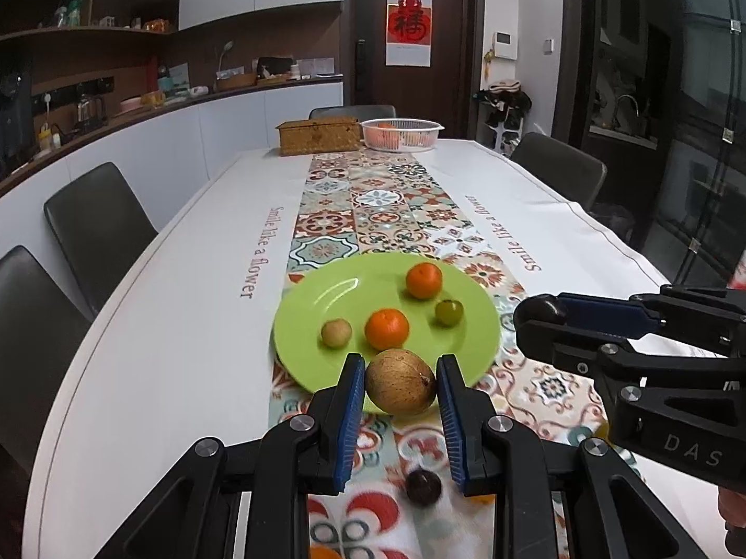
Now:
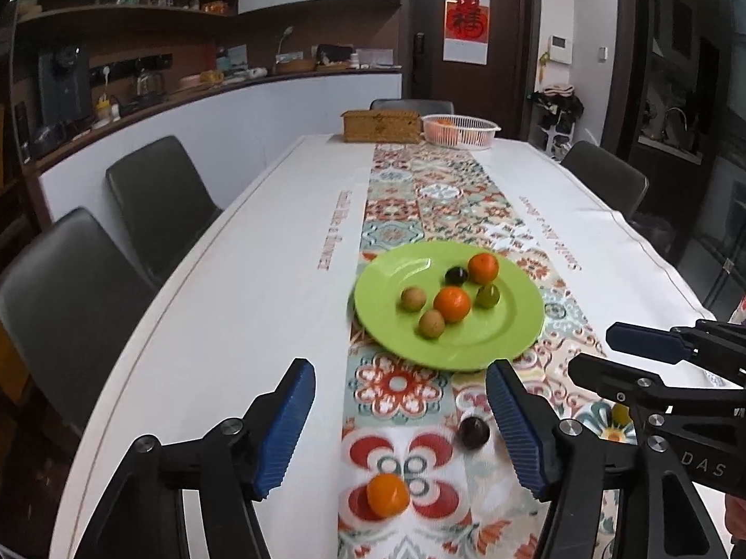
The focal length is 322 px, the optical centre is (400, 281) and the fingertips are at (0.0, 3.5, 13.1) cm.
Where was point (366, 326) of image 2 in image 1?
[287, 367]
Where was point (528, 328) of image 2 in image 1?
[482, 347]
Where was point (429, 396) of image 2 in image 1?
[366, 445]
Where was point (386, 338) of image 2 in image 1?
[307, 381]
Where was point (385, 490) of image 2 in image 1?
out of view
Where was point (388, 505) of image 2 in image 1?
out of view
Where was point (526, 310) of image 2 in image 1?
[478, 324]
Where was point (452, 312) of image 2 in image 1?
[387, 339]
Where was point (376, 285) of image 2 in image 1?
[295, 318]
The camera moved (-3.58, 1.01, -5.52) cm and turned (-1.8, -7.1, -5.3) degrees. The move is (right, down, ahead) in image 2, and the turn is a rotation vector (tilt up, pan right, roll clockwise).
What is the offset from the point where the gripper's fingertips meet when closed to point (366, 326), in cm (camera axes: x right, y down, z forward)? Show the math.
Same point in image 1: (287, 367)
Lens distortion: too large to triangulate
Estimated depth ≈ 31.9 cm
Right of the camera = (x − centre x) × depth / focal length = (366 − 400) × 31.9 / 322 = -3.4 cm
Down from the camera = (y − centre y) × depth / focal length = (326 − 281) × 31.9 / 322 = 4.5 cm
From the fingertips = (right, down, depth) − fingertips = (-3.4, 4.5, 31.9) − (0.0, 3.5, 13.1) = (-3.4, 1.0, 18.8) cm
If I closed now, would that point be between the fingertips? no
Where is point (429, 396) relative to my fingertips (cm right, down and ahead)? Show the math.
Same point in image 1: (366, 445)
Lens distortion: too large to triangulate
Estimated depth ≈ 28.1 cm
Right of the camera ≈ 2.7 cm
Down from the camera ≈ 10.5 cm
From the fingertips = (right, down, depth) − fingertips = (2.7, 10.5, 28.1) − (0.0, 3.5, 13.1) = (2.7, 7.0, 15.0) cm
If I closed now, would that point be between the fingertips? no
